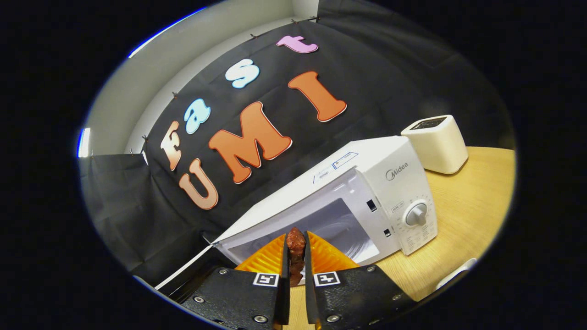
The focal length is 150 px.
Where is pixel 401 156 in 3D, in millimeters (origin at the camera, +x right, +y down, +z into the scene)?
(123, -16, 136)

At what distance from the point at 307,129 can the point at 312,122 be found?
1.62 inches

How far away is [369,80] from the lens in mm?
501

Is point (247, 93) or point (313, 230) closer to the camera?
point (313, 230)

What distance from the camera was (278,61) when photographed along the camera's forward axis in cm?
53.8

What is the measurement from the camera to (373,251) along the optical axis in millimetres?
215

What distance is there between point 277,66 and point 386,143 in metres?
0.676

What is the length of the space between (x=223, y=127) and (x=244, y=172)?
0.263 meters

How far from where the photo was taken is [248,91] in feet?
1.888

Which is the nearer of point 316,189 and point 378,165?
point 378,165

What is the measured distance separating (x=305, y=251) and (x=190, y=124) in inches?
34.86

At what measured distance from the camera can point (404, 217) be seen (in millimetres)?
146

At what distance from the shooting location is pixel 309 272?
0.067 metres

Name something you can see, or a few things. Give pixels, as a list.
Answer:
- counter [467, 202]
- open microwave [367, 192]

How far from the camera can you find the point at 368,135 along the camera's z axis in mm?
547

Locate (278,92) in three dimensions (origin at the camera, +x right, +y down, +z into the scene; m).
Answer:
(-0.072, -0.380, 0.561)

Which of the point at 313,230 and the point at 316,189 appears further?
the point at 313,230

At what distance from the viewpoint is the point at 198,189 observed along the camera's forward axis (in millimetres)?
678
